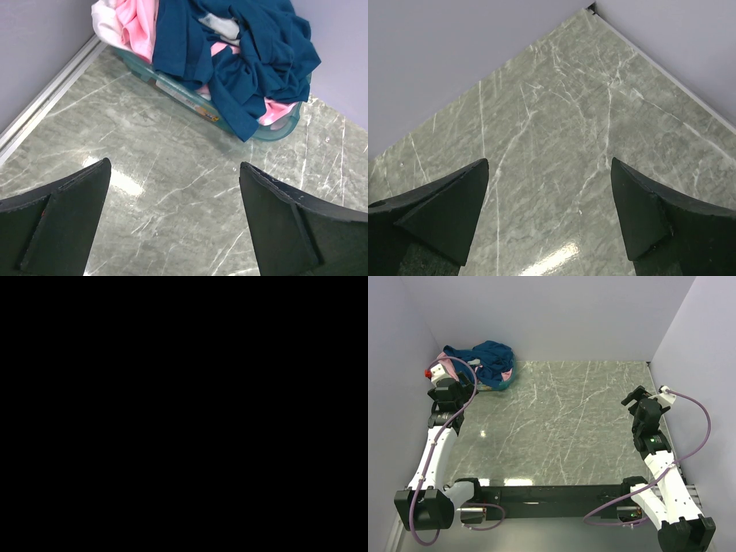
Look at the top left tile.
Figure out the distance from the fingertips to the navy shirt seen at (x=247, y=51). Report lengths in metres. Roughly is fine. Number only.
0.26
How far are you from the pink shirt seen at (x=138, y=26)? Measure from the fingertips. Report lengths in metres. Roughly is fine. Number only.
0.24
